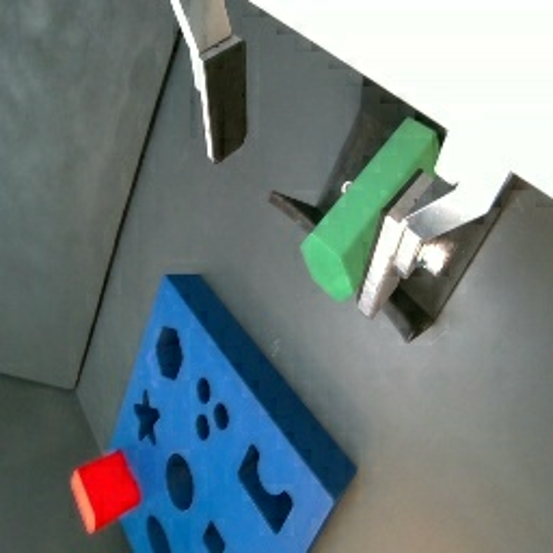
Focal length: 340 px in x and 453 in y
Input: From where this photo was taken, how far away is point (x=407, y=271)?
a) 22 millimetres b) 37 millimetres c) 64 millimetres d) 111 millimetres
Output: d
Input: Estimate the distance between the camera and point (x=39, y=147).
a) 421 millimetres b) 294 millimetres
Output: a
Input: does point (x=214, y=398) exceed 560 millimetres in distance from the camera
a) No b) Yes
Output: a
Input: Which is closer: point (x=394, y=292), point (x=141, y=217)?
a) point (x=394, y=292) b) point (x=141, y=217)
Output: a
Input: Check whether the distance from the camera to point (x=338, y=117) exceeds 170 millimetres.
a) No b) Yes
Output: b
